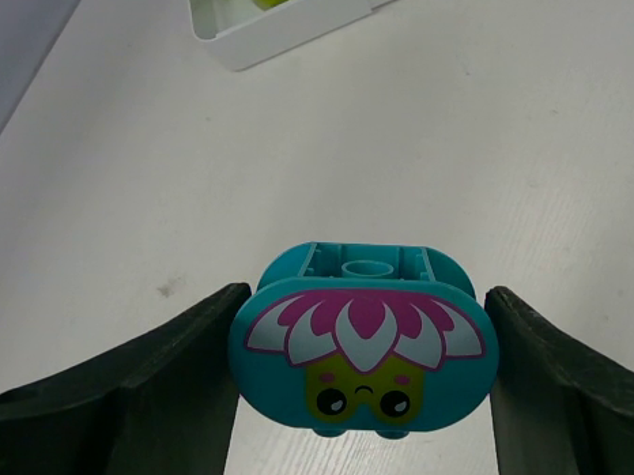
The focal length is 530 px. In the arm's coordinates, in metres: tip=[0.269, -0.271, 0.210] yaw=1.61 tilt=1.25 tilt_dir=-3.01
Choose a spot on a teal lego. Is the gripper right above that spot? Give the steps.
Teal lego: pixel (361, 339)
Going straight down, the gripper lands at: (362, 299)
Gap right in the image ≈ 0.008 m
Gap up in the image ≈ -0.015 m
Image right, in the arm's axes = (cos(yaw), sin(yaw)) = (cos(1.61), sin(1.61)) = (-0.039, 0.999)
Image up, in the arm's axes = (-sin(yaw), cos(yaw)) = (-0.999, -0.039)
Move = gap right × image right + gap up × image up = 0.008 × (-0.039, 0.999) + (-0.015) × (-0.999, -0.039) = (0.015, 0.009) m
New position = tip + move = (0.269, -0.271) + (0.015, 0.009) = (0.284, -0.262) m
Length of the move = √(0.015² + 0.009²) = 0.017 m
Lined up (within 0.02 m)? 0.017 < 0.02, so yes
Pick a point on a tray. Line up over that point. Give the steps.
Tray: pixel (293, 26)
Going straight down, the gripper lands at: (362, 299)
Gap right in the image ≈ -0.111 m
Gap up in the image ≈ 0.260 m
Image right, in the arm's axes = (cos(yaw), sin(yaw)) = (cos(1.61), sin(1.61)) = (-0.039, 0.999)
Image up, in the arm's axes = (-sin(yaw), cos(yaw)) = (-0.999, -0.039)
Move = gap right × image right + gap up × image up = -0.111 × (-0.039, 0.999) + 0.260 × (-0.999, -0.039) = (-0.255, -0.121) m
New position = tip + move = (0.269, -0.271) + (-0.255, -0.121) = (0.014, -0.392) m
Length of the move = √((-0.255)² + (-0.121)²) = 0.282 m
Lined up already (within 0.02 m)? 0.282 ≥ 0.02, so no
